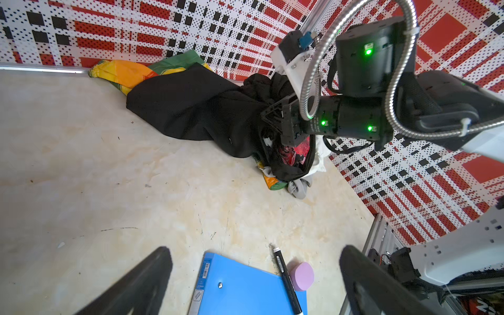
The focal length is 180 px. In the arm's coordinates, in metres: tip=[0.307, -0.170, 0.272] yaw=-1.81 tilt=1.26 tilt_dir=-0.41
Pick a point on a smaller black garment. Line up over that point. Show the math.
Smaller black garment: pixel (289, 163)
Going straight down, the gripper lands at: (174, 307)
Gap right in the picture ≈ 0.180 m
Gap up in the picture ≈ 0.255 m
Picture right, in the arm's axes = (cos(yaw), sin(yaw)) = (cos(-1.81), sin(-1.81)) = (-0.237, -0.972)
Picture up, in the arm's axes = (-sin(yaw), cos(yaw)) = (0.972, -0.237)
Move = gap right × picture right + gap up × picture up = 0.180 × (-0.237, -0.972) + 0.255 × (0.972, -0.237) = (0.205, -0.235) m
Goal = tip + move = (0.307, -0.170) + (0.205, -0.235) = (0.512, -0.405) m
Length of the move = √(0.205² + (-0.235)²) = 0.312 m
Lined up before moving (within 0.02 m)? 0.312 ≥ 0.02, so no
